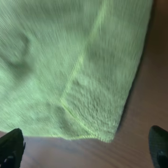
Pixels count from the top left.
> How far in front of the tool tip does the cloth at 46,65 sit along the approach axis, ignoring sideways offset?
A. 1.7 inches
B. 3.2 inches
B
> lateral/vertical alignment correction for the cloth at 46,65
A. 1.5 inches to the right, then 0.9 inches up
B. 1.5 inches to the left, then 0.9 inches up
C. 1.5 inches to the right, then 0.9 inches down
D. 1.5 inches to the left, then 0.9 inches down
B
